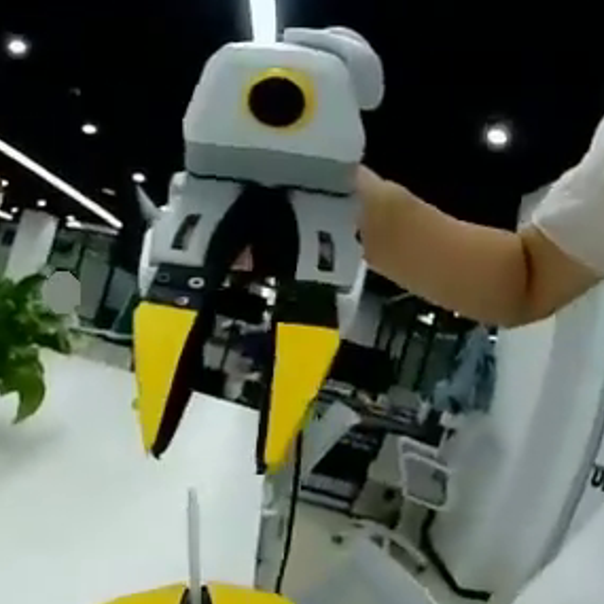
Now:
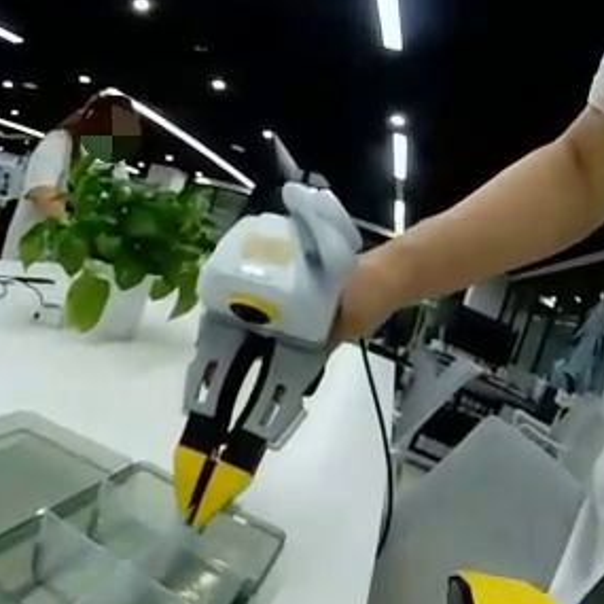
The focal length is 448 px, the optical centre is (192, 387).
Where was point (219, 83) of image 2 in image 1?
[90, 128]
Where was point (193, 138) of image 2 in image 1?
[65, 183]
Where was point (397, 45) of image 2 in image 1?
hidden
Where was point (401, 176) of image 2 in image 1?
hidden
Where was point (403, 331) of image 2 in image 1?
hidden
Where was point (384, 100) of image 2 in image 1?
hidden
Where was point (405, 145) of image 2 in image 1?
hidden
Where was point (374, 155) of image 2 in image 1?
hidden
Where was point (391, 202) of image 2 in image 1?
hidden
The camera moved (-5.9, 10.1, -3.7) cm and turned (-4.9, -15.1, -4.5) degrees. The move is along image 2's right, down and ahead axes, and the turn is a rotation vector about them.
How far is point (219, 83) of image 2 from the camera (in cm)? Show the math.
Same point in image 1: (90, 128)
Lens distortion: too large to triangulate
Depth by eye ~ 386.9 cm
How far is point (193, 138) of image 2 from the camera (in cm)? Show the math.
Same point in image 1: (65, 183)
Lens distortion: too large to triangulate
Depth by eye ~ 500.1 cm
